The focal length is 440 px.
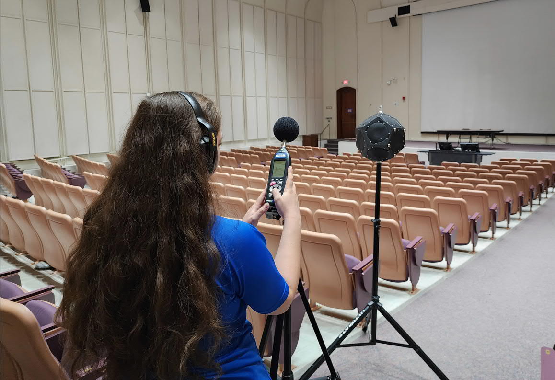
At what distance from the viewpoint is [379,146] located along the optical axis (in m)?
2.69

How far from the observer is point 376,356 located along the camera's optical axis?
291 centimetres

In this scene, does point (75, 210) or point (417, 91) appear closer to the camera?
point (75, 210)

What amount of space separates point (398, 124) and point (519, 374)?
1.65m

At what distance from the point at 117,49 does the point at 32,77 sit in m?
2.55

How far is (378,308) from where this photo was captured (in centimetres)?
276

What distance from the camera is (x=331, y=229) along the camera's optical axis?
4.05 meters

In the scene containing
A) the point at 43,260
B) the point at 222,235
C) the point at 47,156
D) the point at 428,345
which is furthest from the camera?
the point at 47,156

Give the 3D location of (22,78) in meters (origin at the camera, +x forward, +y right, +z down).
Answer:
(10.75, -6.16, -2.69)

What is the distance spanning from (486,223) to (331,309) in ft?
9.34

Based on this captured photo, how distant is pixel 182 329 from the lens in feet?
3.85

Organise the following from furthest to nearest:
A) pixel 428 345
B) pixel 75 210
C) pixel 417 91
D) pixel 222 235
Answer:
pixel 417 91 → pixel 75 210 → pixel 428 345 → pixel 222 235

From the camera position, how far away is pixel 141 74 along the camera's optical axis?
13.2 m

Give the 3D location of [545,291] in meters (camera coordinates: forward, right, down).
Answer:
(3.94, 2.37, 0.90)

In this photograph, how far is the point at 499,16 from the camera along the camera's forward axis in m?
15.5

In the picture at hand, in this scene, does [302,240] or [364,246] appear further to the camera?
[364,246]

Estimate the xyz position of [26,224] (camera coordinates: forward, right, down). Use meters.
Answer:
(4.54, -2.56, 0.36)

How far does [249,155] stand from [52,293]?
30.0ft

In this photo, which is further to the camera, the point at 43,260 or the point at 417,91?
the point at 417,91

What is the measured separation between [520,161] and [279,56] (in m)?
10.4

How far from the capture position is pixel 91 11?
11.9m

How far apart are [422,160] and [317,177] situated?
810cm

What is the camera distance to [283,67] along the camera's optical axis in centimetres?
1783
